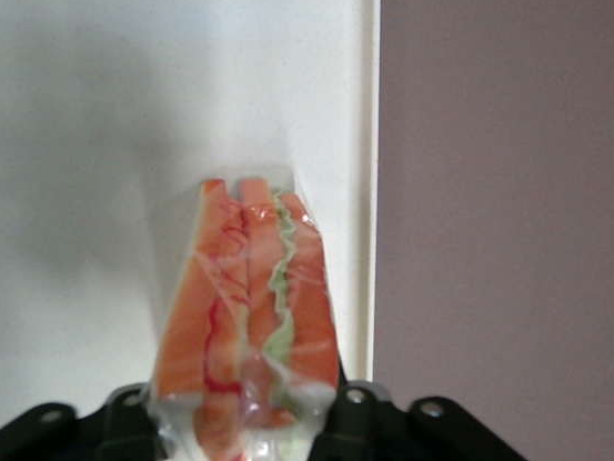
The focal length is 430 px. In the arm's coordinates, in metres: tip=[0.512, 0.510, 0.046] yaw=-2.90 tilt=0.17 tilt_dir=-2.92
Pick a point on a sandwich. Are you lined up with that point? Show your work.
Sandwich: at (248, 310)
Spot straight below the gripper: (258, 356)
Gap right in the image ≈ -0.005 m
Gap up in the image ≈ 0.023 m
Image right, in the arm's axes = (cos(yaw), sin(yaw)) = (cos(-2.90), sin(-2.90)) = (-0.971, -0.239)
Image up, in the arm's axes = (-sin(yaw), cos(yaw)) = (0.239, -0.971)
Move = gap right × image right + gap up × image up = -0.005 × (-0.971, -0.239) + 0.023 × (0.239, -0.971) = (0.010, -0.021) m
Goal = tip + move = (0.512, 0.510) + (0.010, -0.021) = (0.522, 0.489) m
Length of the move = √(0.010² + (-0.021)²) = 0.023 m
Lined up (within 0.02 m)? 0.023 ≥ 0.02, so no
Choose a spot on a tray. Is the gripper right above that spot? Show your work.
Tray: at (59, 108)
Spot straight below the gripper: (258, 356)
Gap right in the image ≈ -0.078 m
Gap up in the image ≈ 0.094 m
Image right, in the arm's axes = (cos(yaw), sin(yaw)) = (cos(-2.90), sin(-2.90)) = (-0.971, -0.239)
Image up, in the arm's axes = (-sin(yaw), cos(yaw)) = (0.239, -0.971)
Move = gap right × image right + gap up × image up = -0.078 × (-0.971, -0.239) + 0.094 × (0.239, -0.971) = (0.098, -0.073) m
Goal = tip + move = (0.512, 0.510) + (0.098, -0.073) = (0.610, 0.437) m
Length of the move = √(0.098² + (-0.073)²) = 0.122 m
Lined up (within 0.02 m)? 0.122 ≥ 0.02, so no
